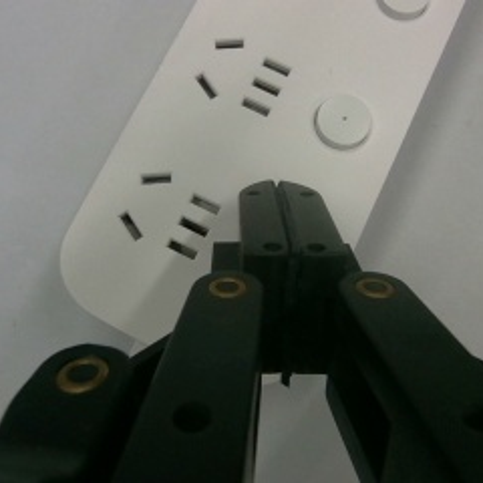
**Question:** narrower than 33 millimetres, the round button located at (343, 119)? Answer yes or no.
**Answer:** yes

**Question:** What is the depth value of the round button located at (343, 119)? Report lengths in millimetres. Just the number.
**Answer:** 116

